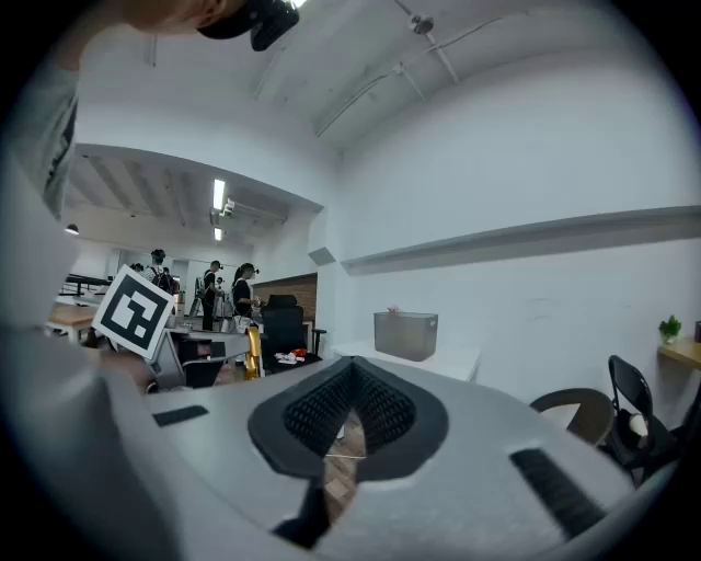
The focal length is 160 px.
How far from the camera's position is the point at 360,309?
1717 mm

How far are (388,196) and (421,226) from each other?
47.5 cm

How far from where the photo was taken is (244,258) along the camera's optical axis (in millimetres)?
5854

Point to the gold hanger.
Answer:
(252, 353)

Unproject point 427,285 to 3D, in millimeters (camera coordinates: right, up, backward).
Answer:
(592, -75, -1214)

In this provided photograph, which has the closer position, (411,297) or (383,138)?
(411,297)

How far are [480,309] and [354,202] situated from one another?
1.564 m

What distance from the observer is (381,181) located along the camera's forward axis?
4.848ft

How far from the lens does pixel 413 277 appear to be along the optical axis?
4.306 ft

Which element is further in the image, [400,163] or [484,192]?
[400,163]

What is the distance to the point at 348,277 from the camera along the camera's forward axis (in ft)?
6.156

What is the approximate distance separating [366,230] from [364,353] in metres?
1.101

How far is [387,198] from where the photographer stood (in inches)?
55.42

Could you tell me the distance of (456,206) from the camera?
952 millimetres

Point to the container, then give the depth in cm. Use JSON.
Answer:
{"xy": [405, 334], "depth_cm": 85.9}

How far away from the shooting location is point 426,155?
113.2cm

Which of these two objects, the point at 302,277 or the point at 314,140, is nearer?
the point at 314,140

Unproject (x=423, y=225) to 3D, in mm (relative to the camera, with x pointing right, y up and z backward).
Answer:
(528, 373, -1129)

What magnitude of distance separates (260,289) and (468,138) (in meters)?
6.048
